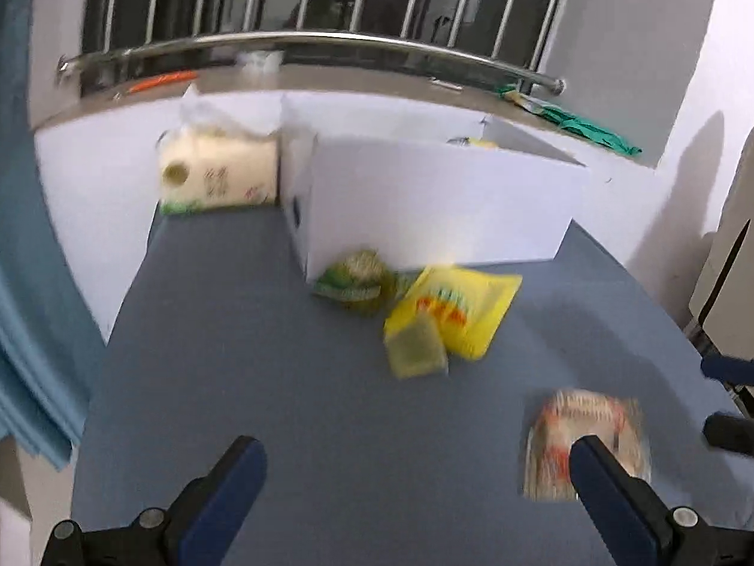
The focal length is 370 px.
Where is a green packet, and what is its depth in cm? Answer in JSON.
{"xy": [356, 277], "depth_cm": 25.0}
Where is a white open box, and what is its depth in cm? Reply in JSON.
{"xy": [439, 205], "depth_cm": 28.7}
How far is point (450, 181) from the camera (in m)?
0.273
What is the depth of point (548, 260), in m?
0.404
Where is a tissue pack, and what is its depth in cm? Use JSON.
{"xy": [218, 169], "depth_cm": 30.8}
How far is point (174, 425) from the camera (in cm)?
17.0
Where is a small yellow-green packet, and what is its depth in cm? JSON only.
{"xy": [418, 349], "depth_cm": 22.7}
